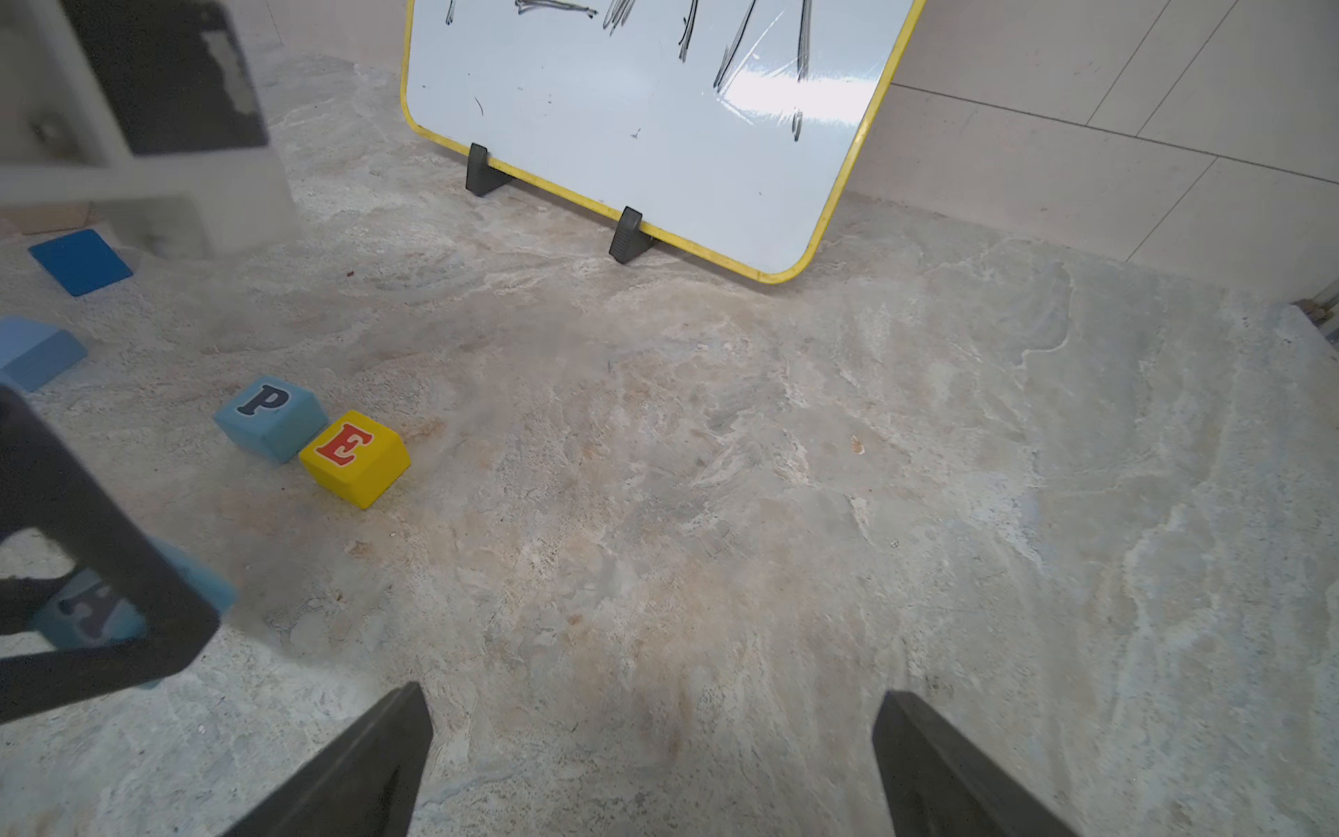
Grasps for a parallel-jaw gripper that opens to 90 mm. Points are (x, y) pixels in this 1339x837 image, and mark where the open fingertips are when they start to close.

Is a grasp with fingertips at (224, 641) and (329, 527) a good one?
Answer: No

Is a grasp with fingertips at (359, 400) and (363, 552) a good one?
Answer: Yes

